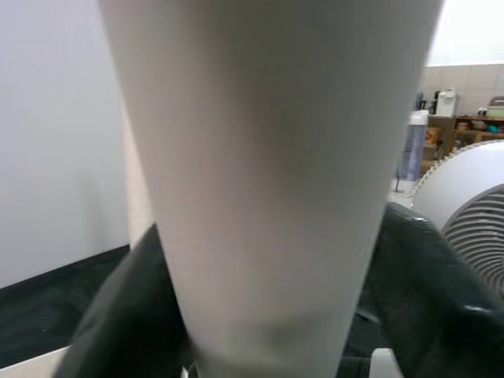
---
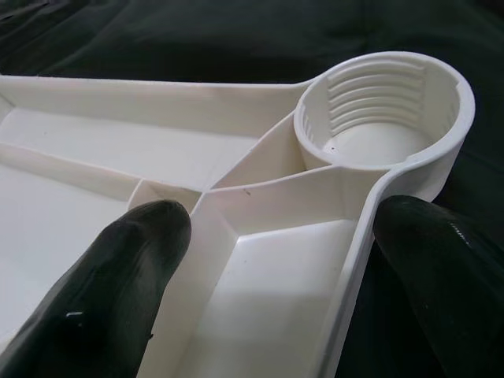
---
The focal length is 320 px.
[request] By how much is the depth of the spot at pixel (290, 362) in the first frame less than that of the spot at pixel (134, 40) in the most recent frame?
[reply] 21.3 cm.
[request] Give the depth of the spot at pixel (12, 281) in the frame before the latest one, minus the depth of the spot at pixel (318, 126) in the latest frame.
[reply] 32.5 cm.
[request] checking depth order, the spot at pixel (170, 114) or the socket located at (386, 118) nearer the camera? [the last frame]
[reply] The socket located at (386, 118).
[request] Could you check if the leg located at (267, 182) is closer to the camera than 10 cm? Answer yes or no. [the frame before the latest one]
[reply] Yes.
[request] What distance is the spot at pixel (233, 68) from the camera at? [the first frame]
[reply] 4.3 cm.
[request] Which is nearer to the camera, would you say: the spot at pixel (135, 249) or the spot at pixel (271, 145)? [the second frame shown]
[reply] The spot at pixel (135, 249).
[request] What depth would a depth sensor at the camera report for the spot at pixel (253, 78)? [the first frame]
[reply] 4.3 cm.
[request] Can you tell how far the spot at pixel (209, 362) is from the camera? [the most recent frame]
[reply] 11.2 cm.
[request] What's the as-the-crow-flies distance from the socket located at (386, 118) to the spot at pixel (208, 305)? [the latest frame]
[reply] 10.6 cm.
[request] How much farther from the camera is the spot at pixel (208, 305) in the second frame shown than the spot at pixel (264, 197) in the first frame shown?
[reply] 7.3 cm.
